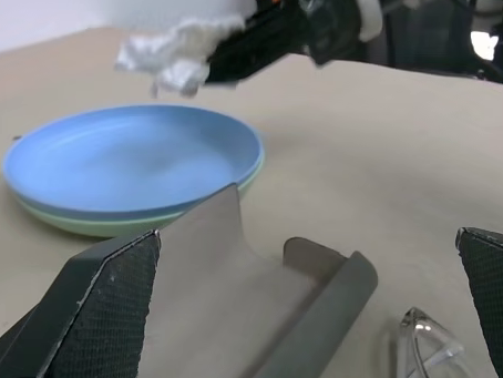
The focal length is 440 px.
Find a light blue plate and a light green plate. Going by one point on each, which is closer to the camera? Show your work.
Light blue plate: at (134, 161), depth ≈ 35.5 cm
Light green plate: at (102, 230), depth ≈ 25.5 cm
Depths: 25.5 < 35.5
Closer: light green plate
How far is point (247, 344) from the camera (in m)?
0.218
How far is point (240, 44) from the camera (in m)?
0.263
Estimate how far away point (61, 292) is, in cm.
6.8
